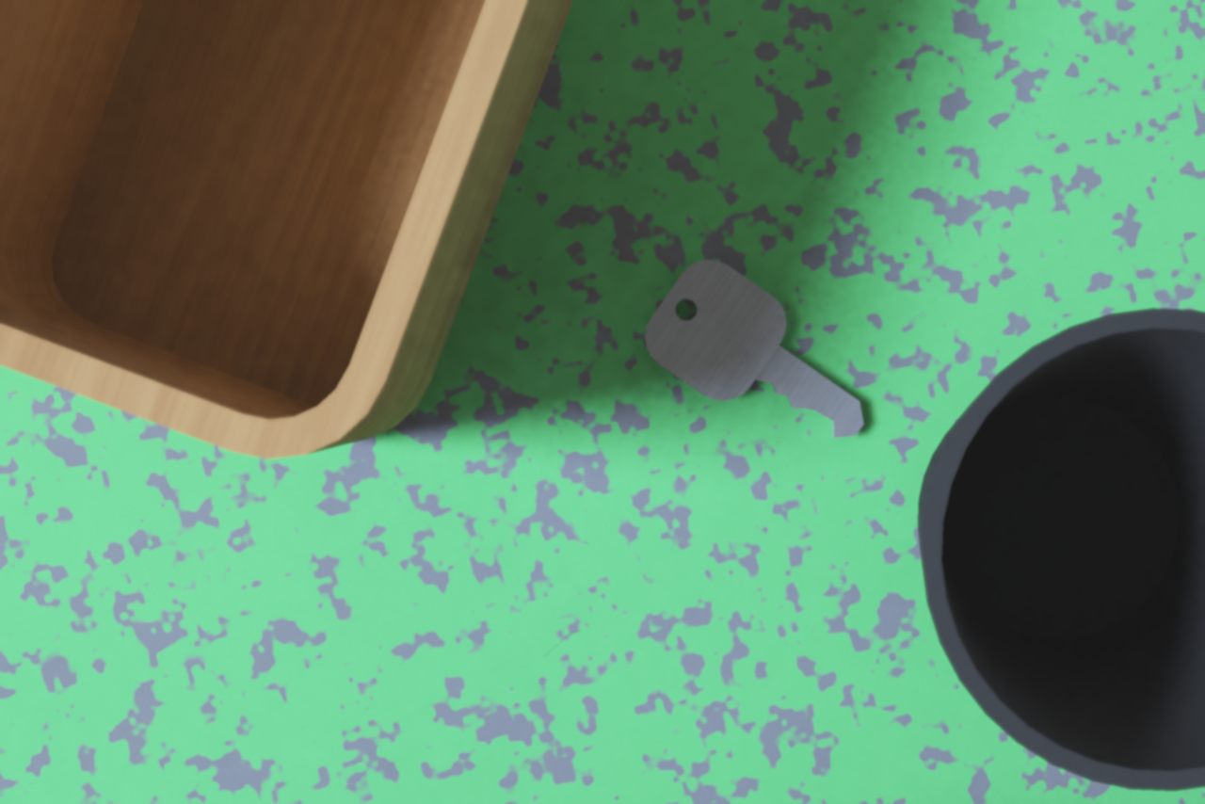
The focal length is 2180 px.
Input: nearer the camera? the point at (486, 93) or the key at (739, 345)
(A) the key at (739, 345)
(B) the point at (486, 93)
Output: (B)
Input: nearer the camera? the point at (292, 442) or the cup at (1081, 549)
(A) the cup at (1081, 549)
(B) the point at (292, 442)
Output: (B)
Input: nearer the camera? the point at (1084, 337) or the point at (510, 281)
(A) the point at (510, 281)
(B) the point at (1084, 337)
Output: (B)
Input: nearer the camera? the point at (723, 731) or the point at (1029, 747)
(A) the point at (1029, 747)
(B) the point at (723, 731)
Output: (A)
